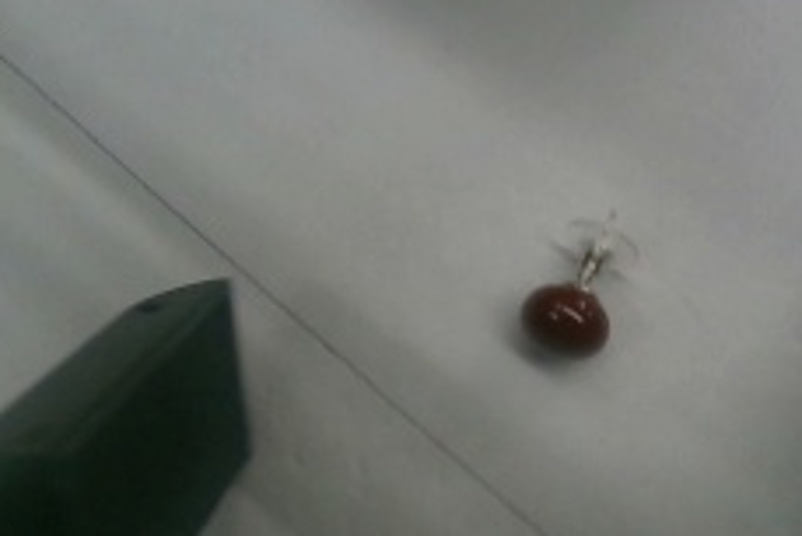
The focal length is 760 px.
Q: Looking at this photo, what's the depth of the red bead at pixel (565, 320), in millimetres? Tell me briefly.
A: About 95 millimeters from the camera.
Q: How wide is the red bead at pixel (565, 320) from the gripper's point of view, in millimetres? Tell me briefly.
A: Somewhere near 11 millimeters.
